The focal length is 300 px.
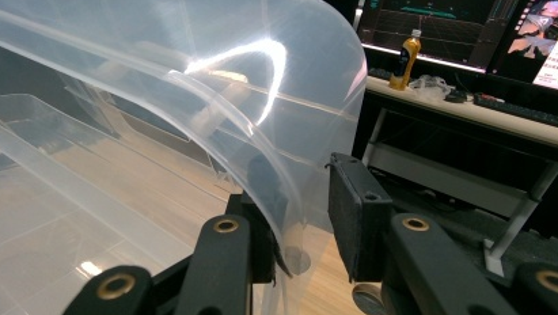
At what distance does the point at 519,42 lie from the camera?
3.978 feet

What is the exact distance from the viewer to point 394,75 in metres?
1.169

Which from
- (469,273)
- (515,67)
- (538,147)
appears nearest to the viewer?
(469,273)

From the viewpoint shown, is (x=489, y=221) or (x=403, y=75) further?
(x=489, y=221)

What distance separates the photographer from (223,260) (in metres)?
0.061

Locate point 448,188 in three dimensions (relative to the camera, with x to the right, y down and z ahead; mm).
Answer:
(878, 158, 1523)

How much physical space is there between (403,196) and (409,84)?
38.69 inches

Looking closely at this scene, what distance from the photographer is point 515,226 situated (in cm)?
138.6

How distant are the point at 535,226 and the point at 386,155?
100.6 cm

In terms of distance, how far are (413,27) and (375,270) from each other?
5.096ft

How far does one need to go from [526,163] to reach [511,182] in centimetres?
13.7

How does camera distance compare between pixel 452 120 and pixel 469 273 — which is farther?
pixel 452 120

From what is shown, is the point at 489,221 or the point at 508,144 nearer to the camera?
the point at 508,144

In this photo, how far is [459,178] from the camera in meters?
1.476

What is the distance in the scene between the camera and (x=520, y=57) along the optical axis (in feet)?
4.022

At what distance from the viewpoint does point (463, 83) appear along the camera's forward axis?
136.6cm

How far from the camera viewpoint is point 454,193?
1518 millimetres

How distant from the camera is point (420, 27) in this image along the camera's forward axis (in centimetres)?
135.3

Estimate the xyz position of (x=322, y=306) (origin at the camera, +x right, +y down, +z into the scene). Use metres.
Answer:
(0.051, 0.174, 0.345)

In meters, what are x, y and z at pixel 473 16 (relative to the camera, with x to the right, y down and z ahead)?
(0.833, -0.603, 1.255)

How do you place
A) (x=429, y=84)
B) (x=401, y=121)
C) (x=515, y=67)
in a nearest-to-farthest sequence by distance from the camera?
(x=429, y=84), (x=515, y=67), (x=401, y=121)

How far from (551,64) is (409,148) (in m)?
0.752

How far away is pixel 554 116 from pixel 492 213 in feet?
3.006
